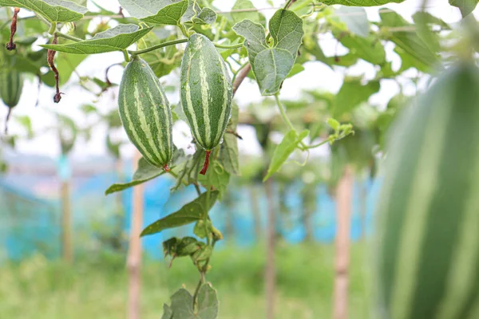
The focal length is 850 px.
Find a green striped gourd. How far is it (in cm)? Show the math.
Location: (206, 92)
Endpoints: (199, 35), (204, 172)
Size in the image = sqrt((204 - 199)**2 + (172 - 35)**2) = 137 px
Real size ~ 9.5 cm
Depth = focal length * real size / size in the image = 850 * 9.5 / 137 = 58.9 cm
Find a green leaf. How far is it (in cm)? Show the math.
Location: (104, 41)
Endpoints: (40, 45), (152, 28)
Size in the image = sqrt((152 - 40)**2 + (45 - 28)**2) = 113 px
Real size ~ 8.1 cm
Depth = focal length * real size / size in the image = 850 * 8.1 / 113 = 60.9 cm
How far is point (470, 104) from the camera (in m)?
0.41
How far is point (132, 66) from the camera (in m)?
0.62
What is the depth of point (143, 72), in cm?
62.2
